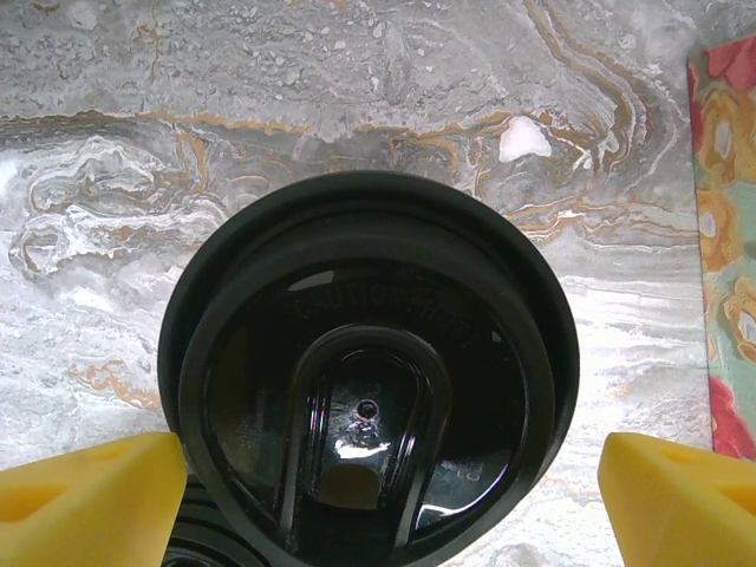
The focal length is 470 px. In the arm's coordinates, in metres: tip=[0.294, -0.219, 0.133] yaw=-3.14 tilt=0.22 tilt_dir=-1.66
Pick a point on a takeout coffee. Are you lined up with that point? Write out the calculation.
Takeout coffee: pixel (369, 378)
Going straight down, the gripper lands at: (389, 448)
Error right in the picture: about -0.004 m
Error up in the picture: about 0.016 m
Picture right, in the arm's axes = (cos(yaw), sin(yaw)) = (cos(-3.14), sin(-3.14)) = (-1.000, -0.002)
Picture up, in the arm's axes = (-sin(yaw), cos(yaw)) = (0.002, -1.000)
Move = error right * picture right + error up * picture up = -0.004 * (-1.000, -0.002) + 0.016 * (0.002, -1.000) = (0.004, -0.016) m
Target = tip + move = (0.294, -0.219) + (0.004, -0.016) = (0.298, -0.235) m
Length of the move = sqrt(0.004^2 + (-0.016)^2) = 0.016 m
Lined up (within 0.02 m)? 0.016 < 0.02, so yes
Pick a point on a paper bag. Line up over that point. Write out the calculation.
Paper bag: pixel (727, 236)
Going straight down, the gripper lands at: (389, 448)
Error right in the picture: about 0.137 m
Error up in the picture: about 0.032 m
Picture right, in the arm's axes = (cos(yaw), sin(yaw)) = (cos(-3.14), sin(-3.14)) = (-1.000, -0.002)
Picture up, in the arm's axes = (-sin(yaw), cos(yaw)) = (0.002, -1.000)
Move = error right * picture right + error up * picture up = 0.137 * (-1.000, -0.002) + 0.032 * (0.002, -1.000) = (-0.137, -0.032) m
Target = tip + move = (0.294, -0.219) + (-0.137, -0.032) = (0.157, -0.251) m
Length of the move = sqrt((-0.137)^2 + (-0.032)^2) = 0.141 m
Lined up already (within 0.02 m)? 0.141 >= 0.02, so no
